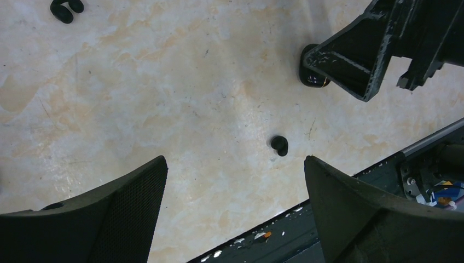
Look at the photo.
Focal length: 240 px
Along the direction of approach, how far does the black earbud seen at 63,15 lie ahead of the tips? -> 13.7 cm.
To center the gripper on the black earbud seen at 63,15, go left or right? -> Confirmed: left.
